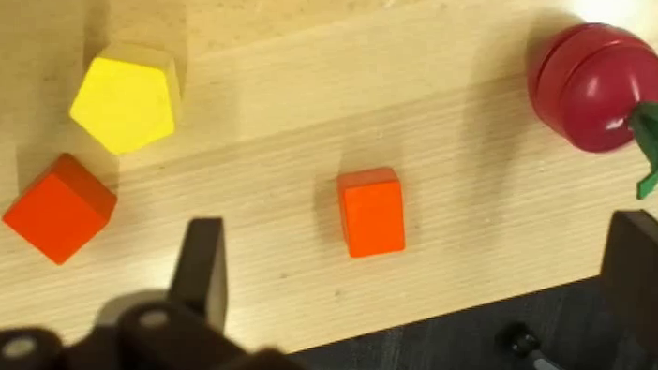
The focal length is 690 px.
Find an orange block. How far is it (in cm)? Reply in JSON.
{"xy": [372, 214], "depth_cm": 34.0}
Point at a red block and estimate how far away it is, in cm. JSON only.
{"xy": [60, 209], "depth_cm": 32.2}
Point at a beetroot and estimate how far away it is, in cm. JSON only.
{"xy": [597, 88], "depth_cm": 29.4}
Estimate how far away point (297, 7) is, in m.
0.32
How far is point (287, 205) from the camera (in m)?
0.35
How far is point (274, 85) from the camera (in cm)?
33.1
